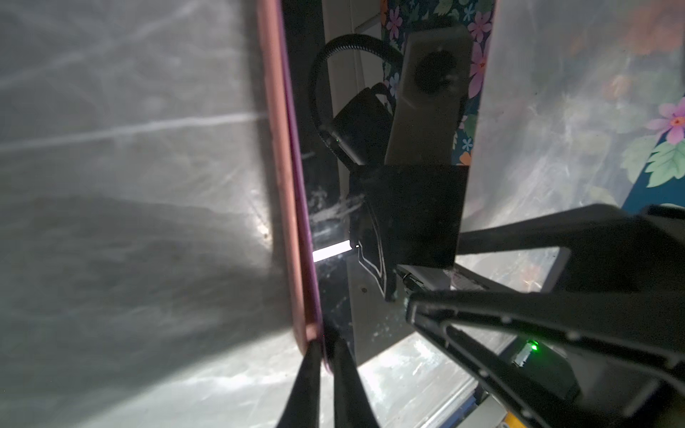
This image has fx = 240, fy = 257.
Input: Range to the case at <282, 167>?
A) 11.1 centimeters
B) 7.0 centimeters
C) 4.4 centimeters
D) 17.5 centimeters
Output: B) 7.0 centimeters
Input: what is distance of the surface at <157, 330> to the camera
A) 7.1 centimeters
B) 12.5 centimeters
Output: A) 7.1 centimeters
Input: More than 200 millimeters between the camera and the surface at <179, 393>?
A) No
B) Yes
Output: A) No
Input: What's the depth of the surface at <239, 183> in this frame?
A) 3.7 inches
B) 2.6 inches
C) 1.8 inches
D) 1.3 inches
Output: B) 2.6 inches
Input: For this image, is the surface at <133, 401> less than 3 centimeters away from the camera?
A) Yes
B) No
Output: B) No
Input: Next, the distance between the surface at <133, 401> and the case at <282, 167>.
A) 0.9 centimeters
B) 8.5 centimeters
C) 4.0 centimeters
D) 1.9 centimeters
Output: B) 8.5 centimeters
